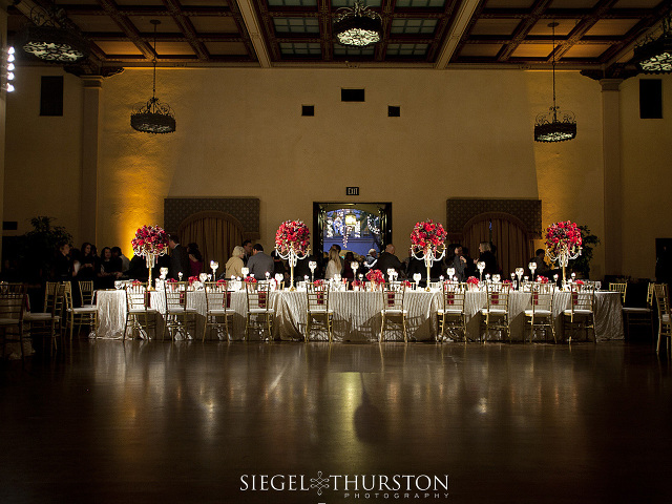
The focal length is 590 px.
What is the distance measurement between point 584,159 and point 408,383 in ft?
35.8

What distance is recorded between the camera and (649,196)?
14.4 metres

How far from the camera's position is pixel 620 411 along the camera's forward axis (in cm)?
457

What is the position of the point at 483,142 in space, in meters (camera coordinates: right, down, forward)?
(3.62, -2.69, 14.43)

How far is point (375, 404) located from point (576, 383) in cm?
226

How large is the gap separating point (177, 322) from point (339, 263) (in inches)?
122

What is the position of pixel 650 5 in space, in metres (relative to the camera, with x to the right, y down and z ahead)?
(6.19, -4.85, 11.52)

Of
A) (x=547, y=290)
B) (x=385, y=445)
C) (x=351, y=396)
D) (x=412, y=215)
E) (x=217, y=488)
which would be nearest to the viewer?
(x=217, y=488)

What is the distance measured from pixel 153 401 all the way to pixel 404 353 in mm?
3974

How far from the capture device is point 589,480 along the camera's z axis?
305 centimetres

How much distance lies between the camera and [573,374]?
6288 millimetres

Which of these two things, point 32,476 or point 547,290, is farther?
point 547,290

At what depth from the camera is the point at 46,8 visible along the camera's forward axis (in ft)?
37.6

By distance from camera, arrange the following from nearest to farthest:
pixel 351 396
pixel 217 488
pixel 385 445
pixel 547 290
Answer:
1. pixel 217 488
2. pixel 385 445
3. pixel 351 396
4. pixel 547 290

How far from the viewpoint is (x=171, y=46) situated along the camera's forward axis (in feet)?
44.6

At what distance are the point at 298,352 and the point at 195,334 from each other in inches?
98.4

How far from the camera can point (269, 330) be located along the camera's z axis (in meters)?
9.29

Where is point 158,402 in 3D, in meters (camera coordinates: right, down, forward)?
(-1.45, 1.23, 4.83)

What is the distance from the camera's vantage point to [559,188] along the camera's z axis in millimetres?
14415

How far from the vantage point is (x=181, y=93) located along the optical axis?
572 inches

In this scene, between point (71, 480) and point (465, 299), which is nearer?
point (71, 480)

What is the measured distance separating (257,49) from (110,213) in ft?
17.2

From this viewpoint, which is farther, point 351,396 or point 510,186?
point 510,186
